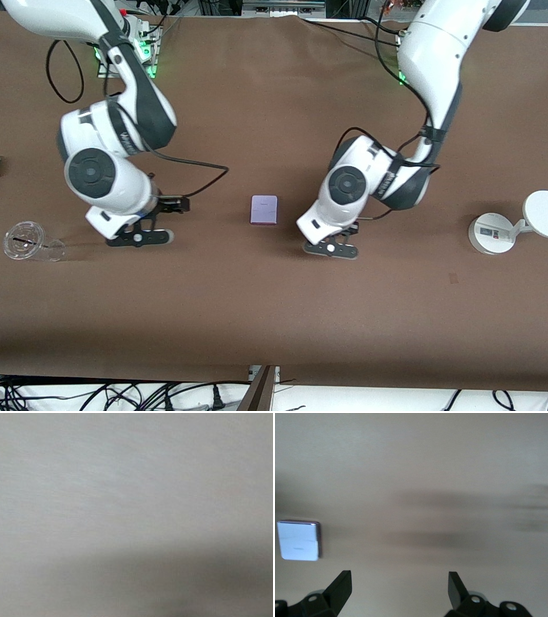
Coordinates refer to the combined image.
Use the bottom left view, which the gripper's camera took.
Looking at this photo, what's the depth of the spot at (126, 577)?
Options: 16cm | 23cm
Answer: 23cm
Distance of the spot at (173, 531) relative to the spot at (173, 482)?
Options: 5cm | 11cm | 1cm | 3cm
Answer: 3cm
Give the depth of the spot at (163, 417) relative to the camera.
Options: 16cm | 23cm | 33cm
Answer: 23cm
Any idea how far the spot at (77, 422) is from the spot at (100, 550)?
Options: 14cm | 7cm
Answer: 7cm
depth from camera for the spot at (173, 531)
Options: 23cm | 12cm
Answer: 23cm
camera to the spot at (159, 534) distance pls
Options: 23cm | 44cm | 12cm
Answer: 23cm
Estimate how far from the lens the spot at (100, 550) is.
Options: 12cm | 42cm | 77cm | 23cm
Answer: 23cm
